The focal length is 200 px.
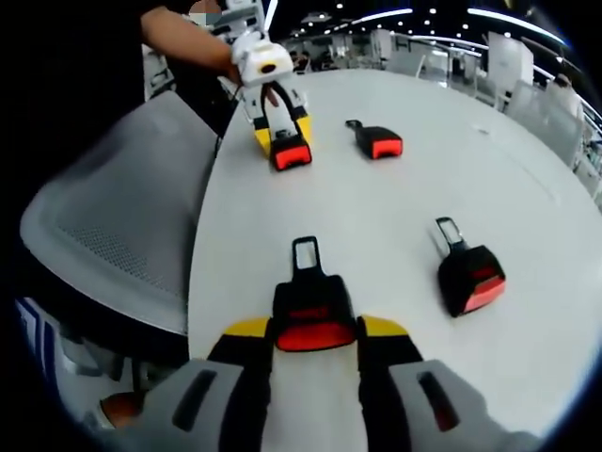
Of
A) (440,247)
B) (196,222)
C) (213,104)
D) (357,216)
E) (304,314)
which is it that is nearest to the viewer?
(304,314)

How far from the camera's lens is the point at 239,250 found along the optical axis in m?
0.18

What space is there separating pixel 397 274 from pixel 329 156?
18.7 cm

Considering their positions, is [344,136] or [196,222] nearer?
[196,222]

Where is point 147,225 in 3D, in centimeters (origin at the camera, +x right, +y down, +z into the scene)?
(-17.9, -0.6, 16.8)

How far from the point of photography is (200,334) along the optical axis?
0.13 m

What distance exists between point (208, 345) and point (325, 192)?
7.43 inches

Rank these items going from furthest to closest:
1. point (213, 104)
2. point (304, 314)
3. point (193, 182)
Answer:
1. point (213, 104)
2. point (193, 182)
3. point (304, 314)

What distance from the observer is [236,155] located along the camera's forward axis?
0.32 m

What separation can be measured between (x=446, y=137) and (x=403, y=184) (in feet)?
0.69

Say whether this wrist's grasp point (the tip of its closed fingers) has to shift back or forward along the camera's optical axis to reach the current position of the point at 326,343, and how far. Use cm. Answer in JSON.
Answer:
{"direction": "back", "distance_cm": 2.5}

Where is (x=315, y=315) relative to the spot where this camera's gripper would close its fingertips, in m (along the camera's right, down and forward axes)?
(0.000, -0.013, -0.020)

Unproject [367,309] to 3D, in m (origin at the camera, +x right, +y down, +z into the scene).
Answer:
(0.042, 0.056, 0.129)

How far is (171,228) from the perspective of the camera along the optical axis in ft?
0.68

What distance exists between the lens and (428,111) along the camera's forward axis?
15.05 inches

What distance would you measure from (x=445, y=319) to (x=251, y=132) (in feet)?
1.52

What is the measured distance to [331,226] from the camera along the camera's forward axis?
183mm

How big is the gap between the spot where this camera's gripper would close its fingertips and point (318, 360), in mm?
28

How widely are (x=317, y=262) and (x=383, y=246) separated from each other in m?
0.06

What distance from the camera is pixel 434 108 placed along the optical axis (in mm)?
401

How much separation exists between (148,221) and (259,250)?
13.9 cm

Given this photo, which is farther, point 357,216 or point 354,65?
point 354,65

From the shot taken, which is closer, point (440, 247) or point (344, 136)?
point (440, 247)

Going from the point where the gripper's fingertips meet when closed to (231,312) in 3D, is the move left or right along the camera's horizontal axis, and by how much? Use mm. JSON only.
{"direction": "left", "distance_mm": 65}

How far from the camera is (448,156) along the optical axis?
235mm

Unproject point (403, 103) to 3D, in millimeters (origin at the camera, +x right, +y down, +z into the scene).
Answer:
(269, -361, 432)

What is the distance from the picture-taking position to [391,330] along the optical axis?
0.274ft
